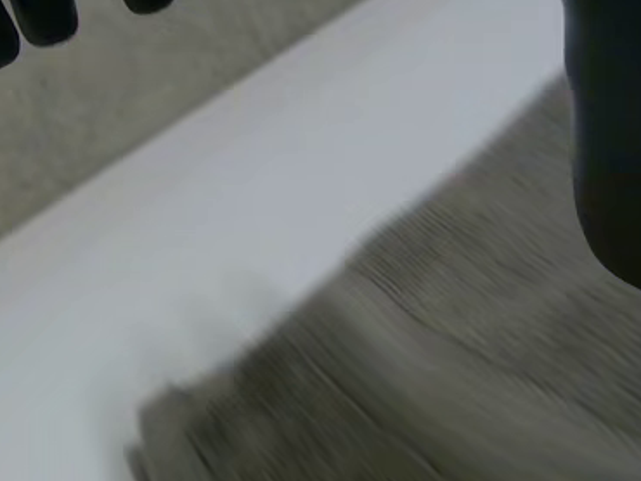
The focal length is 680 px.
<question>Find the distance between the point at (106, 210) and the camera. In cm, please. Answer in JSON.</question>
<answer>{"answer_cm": 53.2}</answer>
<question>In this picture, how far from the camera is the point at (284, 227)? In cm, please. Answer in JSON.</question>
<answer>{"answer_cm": 38.6}</answer>
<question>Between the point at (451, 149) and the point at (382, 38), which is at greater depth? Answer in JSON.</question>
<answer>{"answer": "point at (382, 38)"}</answer>
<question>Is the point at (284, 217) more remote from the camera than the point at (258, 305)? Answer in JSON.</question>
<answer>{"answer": true}</answer>
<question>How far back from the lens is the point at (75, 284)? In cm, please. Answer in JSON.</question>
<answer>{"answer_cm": 44.5}</answer>
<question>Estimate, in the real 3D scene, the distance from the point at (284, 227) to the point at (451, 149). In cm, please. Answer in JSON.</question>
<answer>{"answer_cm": 10.1}</answer>
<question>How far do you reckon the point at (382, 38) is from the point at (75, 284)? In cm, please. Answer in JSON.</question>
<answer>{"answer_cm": 31.9}</answer>
